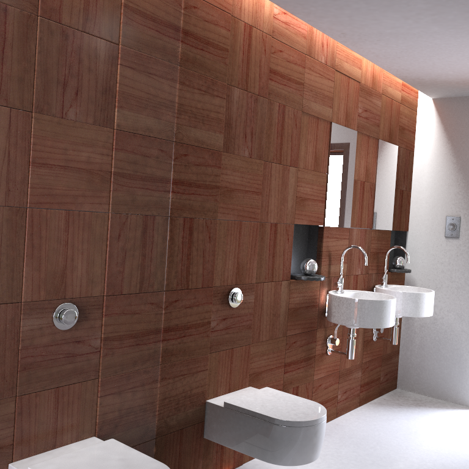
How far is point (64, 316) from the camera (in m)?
1.915
